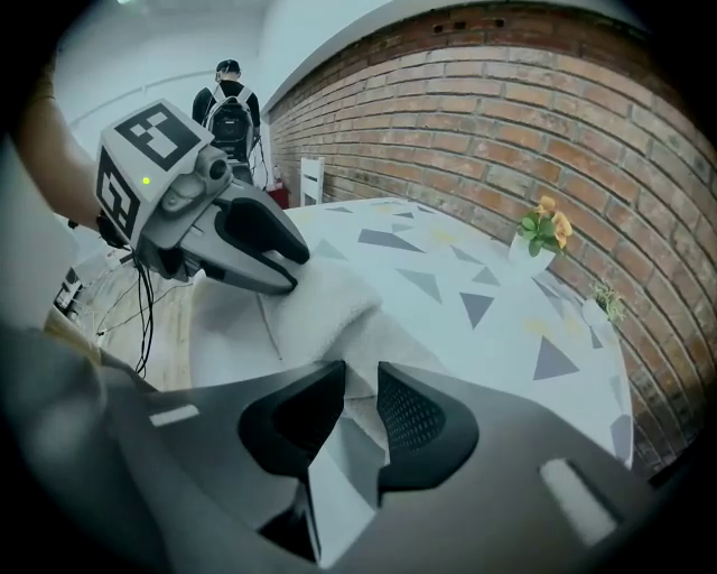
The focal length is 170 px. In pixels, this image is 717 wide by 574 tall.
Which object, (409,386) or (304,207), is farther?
(304,207)

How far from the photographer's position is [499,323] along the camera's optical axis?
16.2cm

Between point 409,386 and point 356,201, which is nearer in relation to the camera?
point 409,386

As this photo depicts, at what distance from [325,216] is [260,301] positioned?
25.6 centimetres

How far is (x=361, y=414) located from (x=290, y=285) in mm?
119

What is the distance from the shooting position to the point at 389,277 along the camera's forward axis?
0.690 ft

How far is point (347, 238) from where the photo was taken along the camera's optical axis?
28.4cm

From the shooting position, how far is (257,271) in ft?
0.398

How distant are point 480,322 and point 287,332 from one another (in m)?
0.198

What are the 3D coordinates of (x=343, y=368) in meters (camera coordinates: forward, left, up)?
(0.102, 0.012, -0.058)

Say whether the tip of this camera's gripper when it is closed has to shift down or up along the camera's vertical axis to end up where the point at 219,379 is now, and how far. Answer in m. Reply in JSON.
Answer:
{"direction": "down", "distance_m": 0.026}

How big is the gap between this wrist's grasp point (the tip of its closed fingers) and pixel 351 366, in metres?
0.007

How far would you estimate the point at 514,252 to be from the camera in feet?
0.859

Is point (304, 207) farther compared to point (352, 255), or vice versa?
point (304, 207)

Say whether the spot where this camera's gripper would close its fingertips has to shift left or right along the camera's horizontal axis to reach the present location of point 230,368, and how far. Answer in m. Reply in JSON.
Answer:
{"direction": "left", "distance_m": 0.098}

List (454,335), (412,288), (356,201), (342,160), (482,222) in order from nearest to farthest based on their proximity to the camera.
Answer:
(454,335), (412,288), (482,222), (356,201), (342,160)

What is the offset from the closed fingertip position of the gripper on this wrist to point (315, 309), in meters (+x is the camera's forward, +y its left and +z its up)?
(0.028, 0.031, 0.028)

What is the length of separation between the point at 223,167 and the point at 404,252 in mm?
252

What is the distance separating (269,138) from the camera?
1.678 metres

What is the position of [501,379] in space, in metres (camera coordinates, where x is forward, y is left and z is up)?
(0.111, -0.125, -0.090)

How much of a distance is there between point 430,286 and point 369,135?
710 millimetres

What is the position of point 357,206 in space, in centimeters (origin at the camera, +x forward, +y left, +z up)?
(43.8, 0.9, 19.8)

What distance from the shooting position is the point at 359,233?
30.3cm

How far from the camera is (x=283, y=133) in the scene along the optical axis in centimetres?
126.5

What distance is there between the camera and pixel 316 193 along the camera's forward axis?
926mm

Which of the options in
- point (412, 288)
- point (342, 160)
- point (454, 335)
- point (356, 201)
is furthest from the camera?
point (342, 160)

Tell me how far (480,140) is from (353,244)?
435 mm
